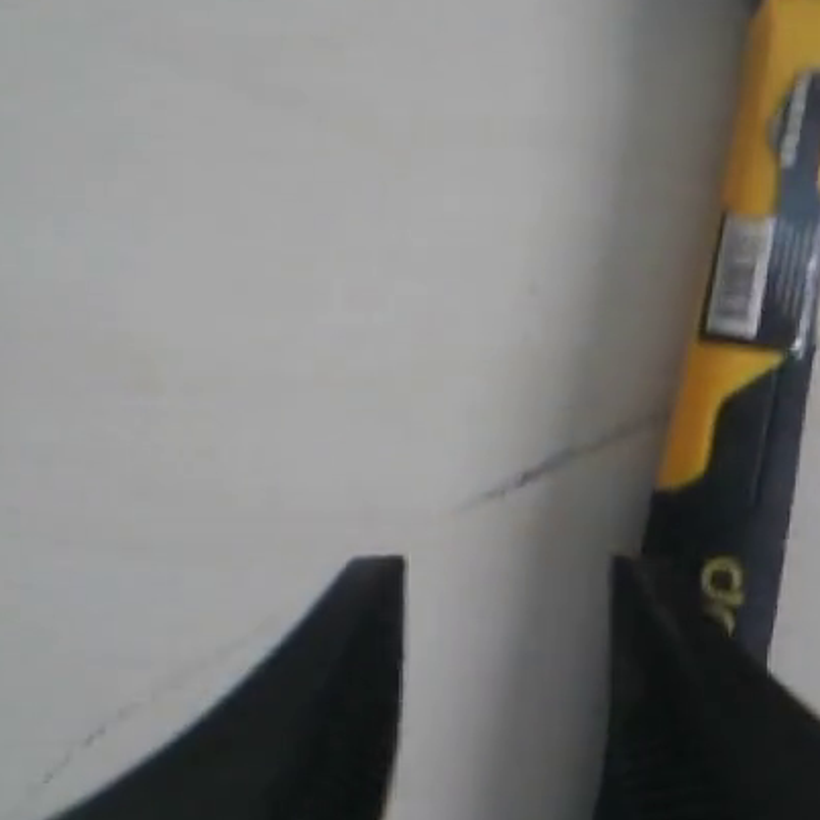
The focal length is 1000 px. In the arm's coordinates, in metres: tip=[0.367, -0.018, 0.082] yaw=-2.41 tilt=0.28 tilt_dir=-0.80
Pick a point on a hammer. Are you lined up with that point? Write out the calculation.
Hammer: at (723, 495)
Spot straight below the gripper: (517, 478)
Gap right in the picture ~ 0.040 m
Gap up in the picture ~ 0.000 m
Picture right, in the arm's axes = (cos(yaw), sin(yaw)) = (cos(-2.41), sin(-2.41)) = (-0.744, -0.668)
Picture up, in the arm's axes = (-sin(yaw), cos(yaw)) = (0.668, -0.744)
Move = gap right * picture right + gap up * picture up = 0.040 * (-0.744, -0.668) + 0.000 * (0.668, -0.744) = (-0.030, -0.027) m
Goal = tip + move = (0.367, -0.018) + (-0.030, -0.027) = (0.337, -0.045) m
Distance to move = sqrt((-0.030)**2 + (-0.027)**2) = 0.040 m
Lined up (within 0.02 m)? 0.040 >= 0.02, so no
